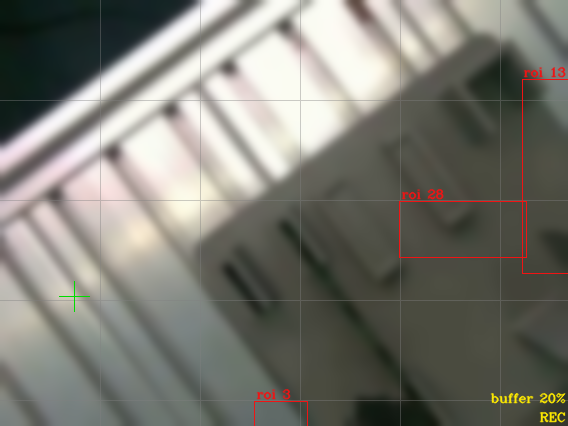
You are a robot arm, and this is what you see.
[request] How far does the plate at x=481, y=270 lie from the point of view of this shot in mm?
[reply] 338mm
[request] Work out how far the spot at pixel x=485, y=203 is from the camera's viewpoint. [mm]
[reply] 338mm
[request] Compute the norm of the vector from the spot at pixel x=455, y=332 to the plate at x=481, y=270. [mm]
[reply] 37mm
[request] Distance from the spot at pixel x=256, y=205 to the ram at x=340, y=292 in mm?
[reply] 66mm
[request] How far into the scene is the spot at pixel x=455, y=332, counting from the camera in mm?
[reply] 340mm
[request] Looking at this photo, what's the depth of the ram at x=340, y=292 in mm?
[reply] 342mm
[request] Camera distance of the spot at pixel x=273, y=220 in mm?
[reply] 326mm
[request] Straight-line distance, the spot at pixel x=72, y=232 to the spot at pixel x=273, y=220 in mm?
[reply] 118mm
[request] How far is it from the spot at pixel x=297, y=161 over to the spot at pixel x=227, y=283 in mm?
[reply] 78mm
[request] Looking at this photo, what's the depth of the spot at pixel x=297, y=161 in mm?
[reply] 355mm
